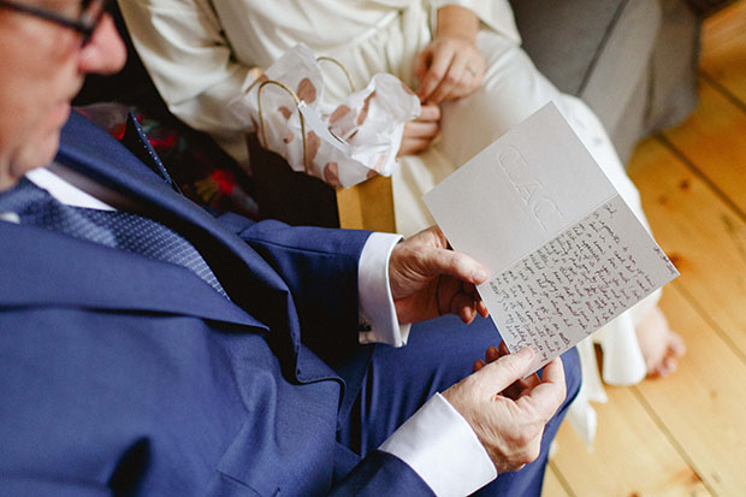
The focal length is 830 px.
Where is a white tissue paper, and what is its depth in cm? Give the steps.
Location: (330, 126)
Opposite edges: (234, 100), (400, 141)
Size in the image = √((400 − 234)² + (141 − 100)²) = 171 px
True size ≈ 20.5 cm
Depth = focal length × true size / size in the image = 830 × 20.5 / 171 = 99.5 cm
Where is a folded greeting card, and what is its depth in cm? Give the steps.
Location: (548, 236)
Opposite edges: (487, 147), (605, 323)
Size in the image = √((605 − 487)² + (323 − 147)²) = 212 px
True size ≈ 19.4 cm
Depth = focal length × true size / size in the image = 830 × 19.4 / 212 = 76.0 cm
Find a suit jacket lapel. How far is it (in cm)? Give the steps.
Location: (184, 222)
Opposite edges: (66, 125), (297, 330)
Size in the image = √((297 − 66)² + (330 − 125)²) = 309 px
True size ≈ 28.4 cm
Depth = focal length × true size / size in the image = 830 × 28.4 / 309 = 76.3 cm
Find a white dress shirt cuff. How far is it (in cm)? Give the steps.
Location: (378, 293)
Opposite edges: (374, 232), (382, 342)
Size in the image = √((382 − 374)² + (342 − 232)²) = 110 px
True size ≈ 11.2 cm
Depth = focal length × true size / size in the image = 830 × 11.2 / 110 = 84.5 cm
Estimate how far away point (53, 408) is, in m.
0.61
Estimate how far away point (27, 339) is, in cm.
61.5
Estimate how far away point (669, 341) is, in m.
1.14
